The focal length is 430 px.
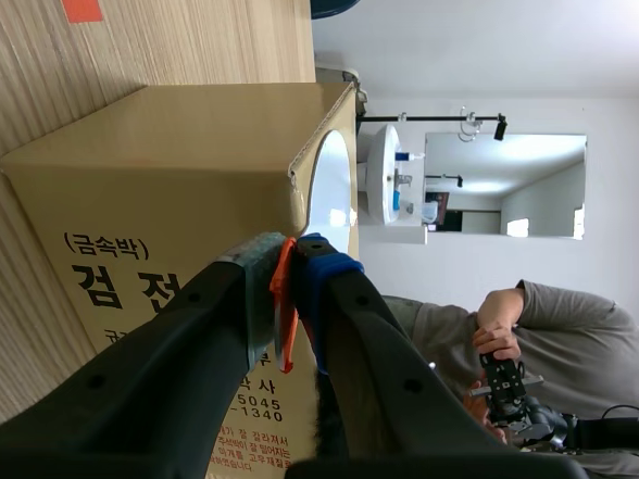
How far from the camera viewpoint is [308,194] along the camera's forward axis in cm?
12.8

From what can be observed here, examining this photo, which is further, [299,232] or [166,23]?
[166,23]

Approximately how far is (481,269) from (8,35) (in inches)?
100.94

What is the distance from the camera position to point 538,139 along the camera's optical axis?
2.38 meters

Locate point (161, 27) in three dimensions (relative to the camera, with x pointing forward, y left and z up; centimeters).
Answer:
(22.2, 8.3, 11.1)

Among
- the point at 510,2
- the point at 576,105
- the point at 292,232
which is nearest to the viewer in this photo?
the point at 292,232

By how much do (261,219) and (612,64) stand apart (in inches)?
94.68

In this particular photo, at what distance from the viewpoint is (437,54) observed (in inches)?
77.86

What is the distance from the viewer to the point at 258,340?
0.10m

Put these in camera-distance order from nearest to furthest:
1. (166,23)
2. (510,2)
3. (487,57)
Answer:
1. (166,23)
2. (510,2)
3. (487,57)

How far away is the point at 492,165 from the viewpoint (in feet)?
8.99

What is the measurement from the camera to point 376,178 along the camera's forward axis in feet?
7.44

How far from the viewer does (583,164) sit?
233.3 cm

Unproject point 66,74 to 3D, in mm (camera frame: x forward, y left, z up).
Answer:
(166, 99, 65)

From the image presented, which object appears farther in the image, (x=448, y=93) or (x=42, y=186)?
(x=448, y=93)

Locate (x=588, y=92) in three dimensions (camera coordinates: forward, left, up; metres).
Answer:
(2.233, -1.458, 0.796)

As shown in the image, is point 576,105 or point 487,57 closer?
point 487,57

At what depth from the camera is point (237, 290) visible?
0.283 ft

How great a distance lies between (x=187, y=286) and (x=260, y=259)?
0.057 feet

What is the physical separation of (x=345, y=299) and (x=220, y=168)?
0.197 ft

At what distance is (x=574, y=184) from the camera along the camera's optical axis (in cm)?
239.1

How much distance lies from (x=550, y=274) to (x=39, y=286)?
263.7 cm

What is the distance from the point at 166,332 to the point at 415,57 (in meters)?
2.18
